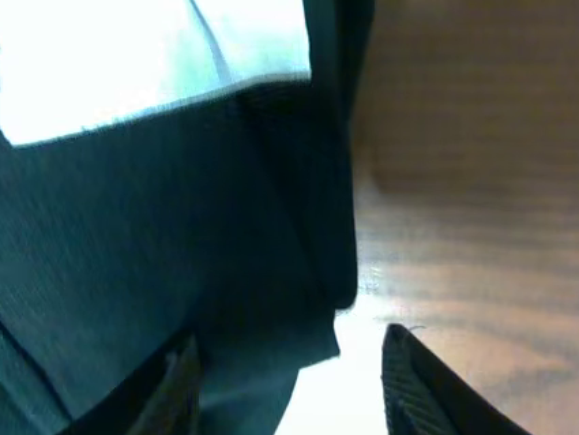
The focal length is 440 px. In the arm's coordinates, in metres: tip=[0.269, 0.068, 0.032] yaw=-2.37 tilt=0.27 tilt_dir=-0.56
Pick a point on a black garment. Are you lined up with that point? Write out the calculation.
Black garment: at (66, 248)
Going straight down, the gripper lands at: (293, 312)
Gap right in the picture ≈ -0.063 m
Gap up in the picture ≈ 0.017 m
Picture right, in the arm's axes = (cos(yaw), sin(yaw)) = (cos(-2.37), sin(-2.37)) = (-0.717, -0.697)
Picture up, in the arm's axes = (-sin(yaw), cos(yaw)) = (0.697, -0.717)
Move = gap right × picture right + gap up × picture up = -0.063 × (-0.717, -0.697) + 0.017 × (0.697, -0.717) = (0.057, 0.032) m
Target = tip + move = (0.269, 0.068) + (0.057, 0.032) = (0.326, 0.100) m
Distance to move = √(0.057² + 0.032²) = 0.065 m
Lined up (within 0.02 m)? 0.065 ≥ 0.02, so no
